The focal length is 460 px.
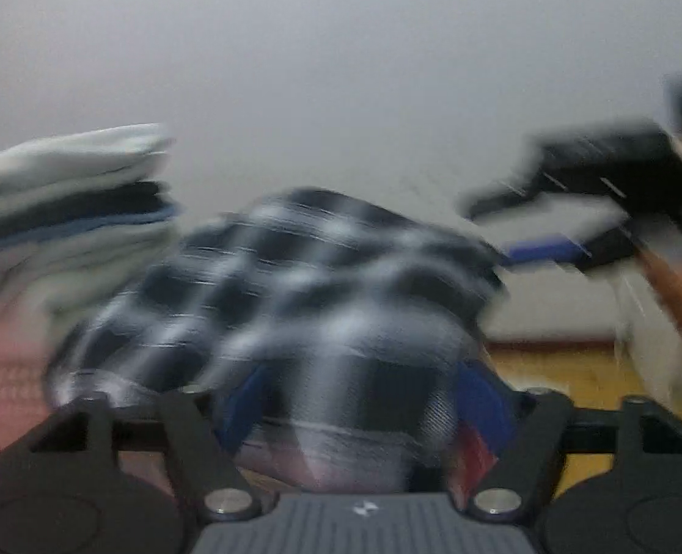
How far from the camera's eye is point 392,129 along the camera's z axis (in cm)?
107.1

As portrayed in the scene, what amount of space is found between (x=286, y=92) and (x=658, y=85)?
3.131 feet

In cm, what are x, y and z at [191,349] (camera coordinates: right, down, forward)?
(-7.4, 3.6, 21.5)

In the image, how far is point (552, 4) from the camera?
2.787 feet

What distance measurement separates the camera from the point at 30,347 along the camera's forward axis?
22.2 cm

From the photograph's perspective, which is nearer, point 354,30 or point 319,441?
point 319,441

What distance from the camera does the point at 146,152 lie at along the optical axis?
13.72 inches

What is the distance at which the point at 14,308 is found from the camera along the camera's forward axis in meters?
0.22

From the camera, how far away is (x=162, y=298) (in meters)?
0.26

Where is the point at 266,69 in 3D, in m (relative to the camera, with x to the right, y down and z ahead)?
(-0.199, -0.535, 1.085)

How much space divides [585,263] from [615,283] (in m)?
1.00

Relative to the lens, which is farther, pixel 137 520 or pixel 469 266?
pixel 469 266

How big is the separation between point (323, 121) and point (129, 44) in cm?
67.4

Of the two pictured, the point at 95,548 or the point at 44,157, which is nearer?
the point at 95,548

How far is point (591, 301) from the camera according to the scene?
110.2 cm

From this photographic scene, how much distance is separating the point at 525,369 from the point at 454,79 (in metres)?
0.76

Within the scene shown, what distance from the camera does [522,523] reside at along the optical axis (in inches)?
2.20

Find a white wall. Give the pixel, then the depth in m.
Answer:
(360, 27), 0.989 m

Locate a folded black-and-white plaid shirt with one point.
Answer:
(299, 290)
